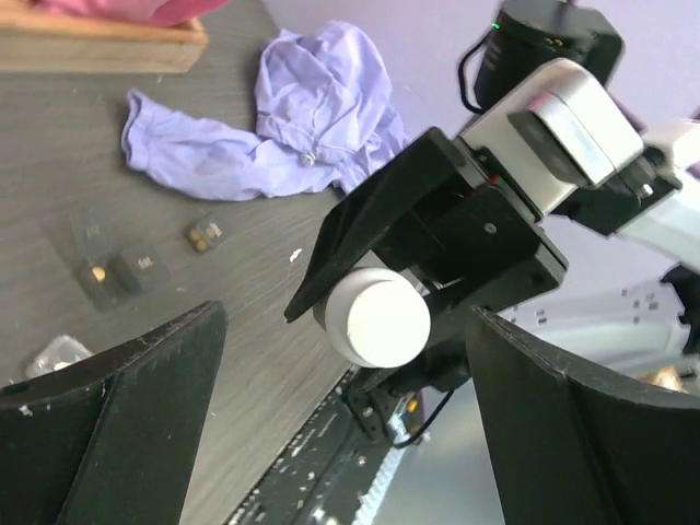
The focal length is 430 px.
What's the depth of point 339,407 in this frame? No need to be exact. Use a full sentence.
Seen from the camera, point 339,407 lies at a depth of 480 millimeters.

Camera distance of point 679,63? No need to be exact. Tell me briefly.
The depth of point 679,63 is 574 millimeters.

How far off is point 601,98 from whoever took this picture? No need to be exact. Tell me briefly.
The distance between the lens and point 601,98 is 159 millimeters.

